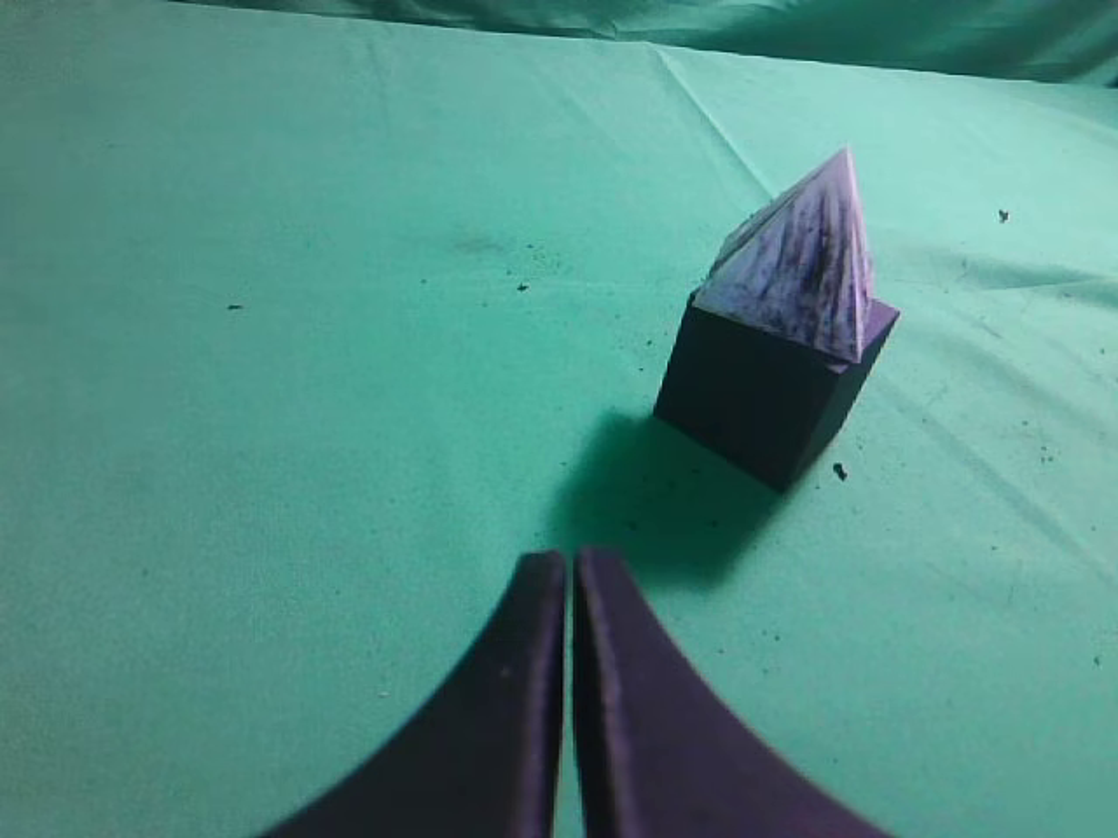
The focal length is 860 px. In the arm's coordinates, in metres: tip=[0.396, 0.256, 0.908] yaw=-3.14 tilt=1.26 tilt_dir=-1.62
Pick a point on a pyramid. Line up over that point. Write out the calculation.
Pyramid: at (802, 262)
Going straight down, the gripper lands: below the picture
Error right in the picture ≈ 0.075 m
Error up in the picture ≈ 0.155 m
Picture right, in the arm's axes = (cos(yaw), sin(yaw)) = (cos(-3.14), sin(-3.14)) = (-1.000, -0.002)
Picture up, in the arm's axes = (-sin(yaw), cos(yaw)) = (0.002, -1.000)
Move = error right * picture right + error up * picture up = 0.075 * (-1.000, -0.002) + 0.155 * (0.002, -1.000) = (-0.075, -0.155) m
Goal = tip + move = (0.396, 0.256) + (-0.075, -0.155) = (0.321, 0.101) m
Distance to move = sqrt((-0.075)^2 + (-0.155)^2) = 0.172 m
Lined up already (within 0.02 m)? 0.172 >= 0.02, so no
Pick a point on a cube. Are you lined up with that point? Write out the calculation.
Cube: at (767, 390)
Going straight down, the gripper lands: below the picture
Error right in the picture ≈ 0.075 m
Error up in the picture ≈ 0.142 m
Picture right, in the arm's axes = (cos(yaw), sin(yaw)) = (cos(-3.14), sin(-3.14)) = (-1.000, -0.002)
Picture up, in the arm's axes = (-sin(yaw), cos(yaw)) = (0.002, -1.000)
Move = error right * picture right + error up * picture up = 0.075 * (-1.000, -0.002) + 0.142 * (0.002, -1.000) = (-0.075, -0.142) m
Goal = tip + move = (0.396, 0.256) + (-0.075, -0.142) = (0.321, 0.114) m
Distance to move = sqrt((-0.075)^2 + (-0.142)^2) = 0.161 m
Lined up (within 0.02 m)? 0.161 >= 0.02, so no
